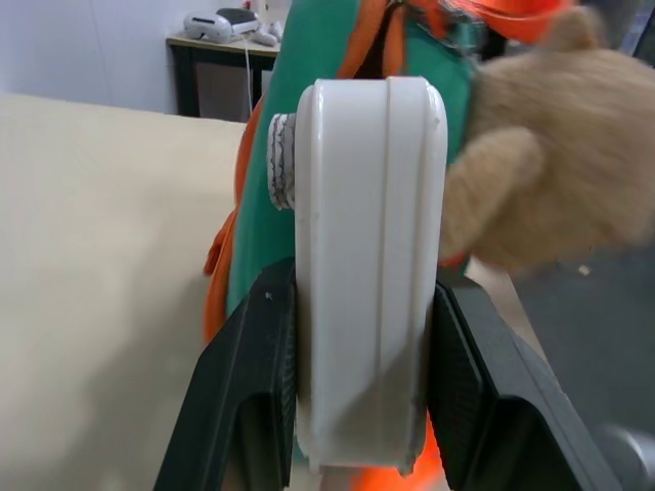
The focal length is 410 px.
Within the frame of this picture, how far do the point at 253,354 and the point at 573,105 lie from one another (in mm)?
134

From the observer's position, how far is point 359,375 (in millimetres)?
75

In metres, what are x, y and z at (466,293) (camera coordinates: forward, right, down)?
(0.073, 0.025, 0.008)

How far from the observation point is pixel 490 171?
13.1 centimetres

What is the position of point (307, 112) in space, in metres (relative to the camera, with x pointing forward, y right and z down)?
(0.075, -0.004, -0.025)

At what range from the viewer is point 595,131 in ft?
0.43

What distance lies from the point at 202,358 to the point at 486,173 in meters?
0.11

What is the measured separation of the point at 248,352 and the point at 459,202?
3.65 inches

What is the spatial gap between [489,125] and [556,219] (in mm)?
40

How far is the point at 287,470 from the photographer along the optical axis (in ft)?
0.22

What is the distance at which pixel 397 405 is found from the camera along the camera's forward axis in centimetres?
7.5

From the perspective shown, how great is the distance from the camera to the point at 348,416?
76 millimetres

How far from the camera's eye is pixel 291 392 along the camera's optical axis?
0.07 metres

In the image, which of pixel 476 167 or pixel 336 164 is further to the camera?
pixel 476 167

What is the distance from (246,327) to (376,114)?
0.04m

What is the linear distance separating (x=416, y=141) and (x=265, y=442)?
0.06m

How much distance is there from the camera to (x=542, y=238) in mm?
142

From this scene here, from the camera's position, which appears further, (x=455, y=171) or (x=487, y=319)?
(x=455, y=171)

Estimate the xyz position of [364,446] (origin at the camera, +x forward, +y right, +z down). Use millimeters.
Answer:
(77, 7, 38)

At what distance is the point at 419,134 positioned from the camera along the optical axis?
0.239ft

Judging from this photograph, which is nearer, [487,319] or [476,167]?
[487,319]
